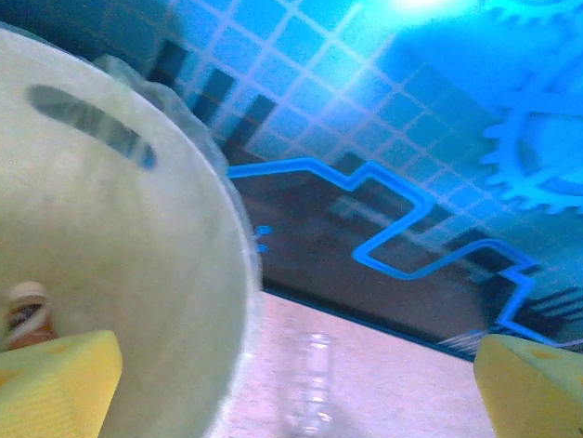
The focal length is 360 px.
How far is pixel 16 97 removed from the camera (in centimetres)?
22.4

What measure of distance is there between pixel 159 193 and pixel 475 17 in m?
0.27

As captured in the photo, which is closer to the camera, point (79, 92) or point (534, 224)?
point (79, 92)

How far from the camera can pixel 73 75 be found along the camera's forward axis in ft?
0.72

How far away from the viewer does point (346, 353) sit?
61.7 cm

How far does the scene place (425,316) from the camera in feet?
2.22

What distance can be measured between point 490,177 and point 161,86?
0.34 meters

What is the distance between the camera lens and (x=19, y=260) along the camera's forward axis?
0.34 meters

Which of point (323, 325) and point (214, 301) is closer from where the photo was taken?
point (214, 301)

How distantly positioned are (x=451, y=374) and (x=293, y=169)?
619 millimetres

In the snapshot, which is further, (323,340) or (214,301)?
(323,340)

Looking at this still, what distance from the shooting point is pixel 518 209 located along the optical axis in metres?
0.43

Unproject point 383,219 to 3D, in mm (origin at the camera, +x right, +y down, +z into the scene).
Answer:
(117, 1, 456)

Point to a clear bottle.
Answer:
(310, 380)

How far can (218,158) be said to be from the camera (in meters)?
0.24

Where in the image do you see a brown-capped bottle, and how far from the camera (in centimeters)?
(27,316), 36.7 centimeters

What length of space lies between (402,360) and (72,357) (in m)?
0.71

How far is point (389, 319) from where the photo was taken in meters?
0.69

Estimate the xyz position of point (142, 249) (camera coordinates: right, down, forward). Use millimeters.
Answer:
(-122, 25, 294)
